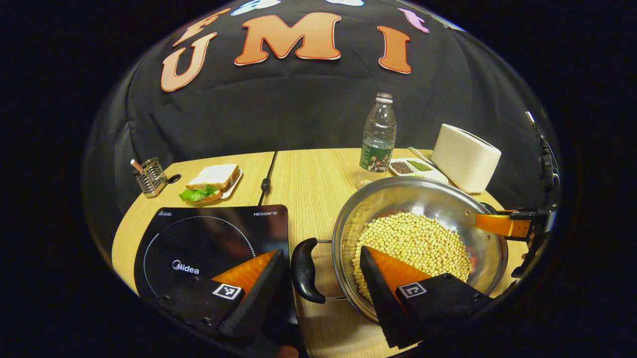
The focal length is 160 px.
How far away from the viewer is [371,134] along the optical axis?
0.812 feet

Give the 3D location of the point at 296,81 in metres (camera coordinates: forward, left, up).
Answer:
(0.430, 0.072, 0.375)

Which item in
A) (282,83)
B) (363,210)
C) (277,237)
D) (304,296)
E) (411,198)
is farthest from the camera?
(282,83)

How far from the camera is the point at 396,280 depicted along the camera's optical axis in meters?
0.075

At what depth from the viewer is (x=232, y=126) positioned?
50.4 cm

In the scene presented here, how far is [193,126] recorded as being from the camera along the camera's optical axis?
1.552 feet

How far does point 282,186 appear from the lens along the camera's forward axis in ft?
1.191

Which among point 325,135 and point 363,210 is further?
point 325,135

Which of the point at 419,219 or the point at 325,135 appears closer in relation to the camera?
the point at 419,219

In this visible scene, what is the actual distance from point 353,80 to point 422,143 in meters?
0.456

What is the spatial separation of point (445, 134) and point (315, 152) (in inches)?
17.15

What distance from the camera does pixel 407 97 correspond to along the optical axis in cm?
47.6

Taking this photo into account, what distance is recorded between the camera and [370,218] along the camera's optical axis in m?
0.225

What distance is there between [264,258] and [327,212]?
0.604 ft

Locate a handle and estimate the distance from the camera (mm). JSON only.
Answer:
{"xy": [303, 271], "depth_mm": 116}

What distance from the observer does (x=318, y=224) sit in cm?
26.2

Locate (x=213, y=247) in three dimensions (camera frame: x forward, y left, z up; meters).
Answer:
(0.152, 0.132, -0.095)

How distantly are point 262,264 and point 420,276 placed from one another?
0.393ft
